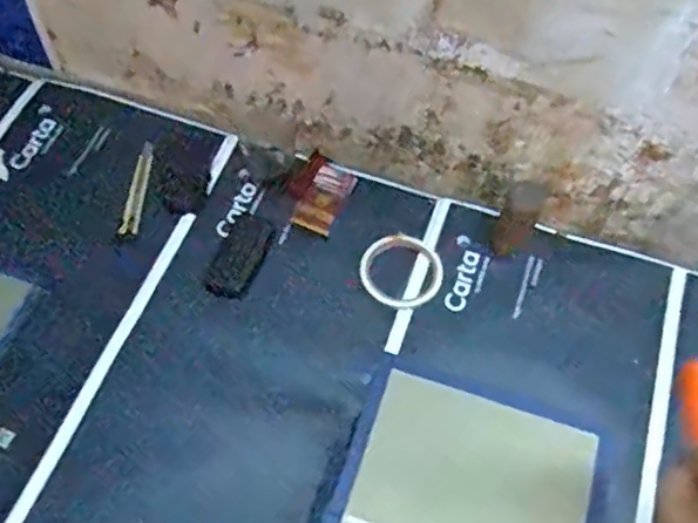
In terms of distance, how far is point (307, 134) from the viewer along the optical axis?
35.96 inches

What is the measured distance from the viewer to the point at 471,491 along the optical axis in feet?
1.778

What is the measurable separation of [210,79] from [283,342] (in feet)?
1.155

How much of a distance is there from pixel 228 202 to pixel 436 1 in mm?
362

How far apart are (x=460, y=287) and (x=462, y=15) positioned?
309 mm

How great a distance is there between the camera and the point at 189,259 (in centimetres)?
85.1

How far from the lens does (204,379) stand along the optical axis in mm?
785

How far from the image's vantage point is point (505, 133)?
0.797 m

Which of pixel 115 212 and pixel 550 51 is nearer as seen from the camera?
pixel 550 51

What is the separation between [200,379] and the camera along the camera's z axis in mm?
785

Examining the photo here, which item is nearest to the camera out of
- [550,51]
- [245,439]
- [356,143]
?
[550,51]

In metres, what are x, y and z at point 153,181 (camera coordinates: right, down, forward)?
(-0.255, -0.105, 0.902)

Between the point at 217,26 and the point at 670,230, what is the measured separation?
588mm

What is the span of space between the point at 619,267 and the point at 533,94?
0.851 ft

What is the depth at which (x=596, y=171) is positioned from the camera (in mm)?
797

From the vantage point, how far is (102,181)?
3.015ft

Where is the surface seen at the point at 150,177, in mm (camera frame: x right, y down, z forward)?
(-259, -109, 903)

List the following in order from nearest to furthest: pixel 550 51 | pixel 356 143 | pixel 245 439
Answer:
pixel 550 51 < pixel 245 439 < pixel 356 143

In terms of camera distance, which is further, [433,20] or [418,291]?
[418,291]

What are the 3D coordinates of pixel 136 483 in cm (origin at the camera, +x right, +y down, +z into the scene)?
(-22.2, 23.2, 72.3)

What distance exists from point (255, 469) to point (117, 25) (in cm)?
58.0

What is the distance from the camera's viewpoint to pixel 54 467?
2.315 ft

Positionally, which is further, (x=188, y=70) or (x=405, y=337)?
(x=188, y=70)
